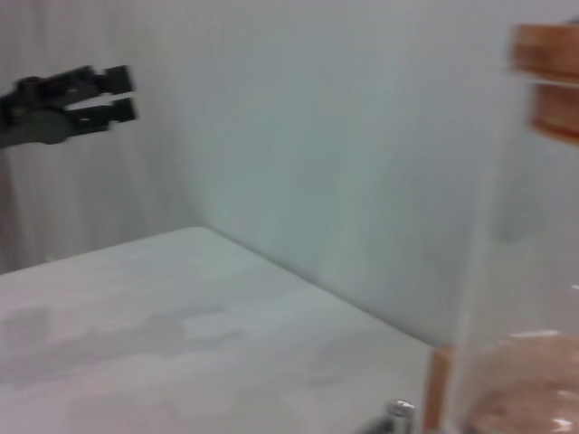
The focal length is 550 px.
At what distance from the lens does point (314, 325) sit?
1.994 feet

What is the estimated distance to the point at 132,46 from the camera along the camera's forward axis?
0.89 metres

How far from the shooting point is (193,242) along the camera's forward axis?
818mm

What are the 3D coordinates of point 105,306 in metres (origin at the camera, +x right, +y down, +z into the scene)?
(-0.226, 0.105, 0.655)

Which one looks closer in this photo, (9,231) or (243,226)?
(243,226)

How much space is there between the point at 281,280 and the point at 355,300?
11.0 cm

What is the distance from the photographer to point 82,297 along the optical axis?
0.68 metres

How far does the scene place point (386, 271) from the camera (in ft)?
1.94

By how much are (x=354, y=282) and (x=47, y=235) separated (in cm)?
111.5

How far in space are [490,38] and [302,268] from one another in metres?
0.36

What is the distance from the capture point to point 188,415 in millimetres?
478

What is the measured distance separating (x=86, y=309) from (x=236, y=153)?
275mm

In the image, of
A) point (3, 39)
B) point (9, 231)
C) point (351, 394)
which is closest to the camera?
point (351, 394)

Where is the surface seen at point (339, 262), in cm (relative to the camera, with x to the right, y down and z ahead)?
(5.2, 5.2, 64.4)

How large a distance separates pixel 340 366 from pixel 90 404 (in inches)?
9.16

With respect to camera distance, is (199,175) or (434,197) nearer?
(434,197)

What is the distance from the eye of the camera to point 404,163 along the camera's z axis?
536 millimetres

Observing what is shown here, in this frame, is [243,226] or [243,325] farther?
[243,226]

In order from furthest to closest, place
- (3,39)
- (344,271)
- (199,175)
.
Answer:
(3,39) > (199,175) > (344,271)

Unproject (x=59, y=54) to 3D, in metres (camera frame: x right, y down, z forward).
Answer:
(-0.483, -0.335, 1.130)

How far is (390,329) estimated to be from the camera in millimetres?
596

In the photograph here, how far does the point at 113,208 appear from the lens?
110.7 centimetres

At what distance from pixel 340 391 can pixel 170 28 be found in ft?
1.87
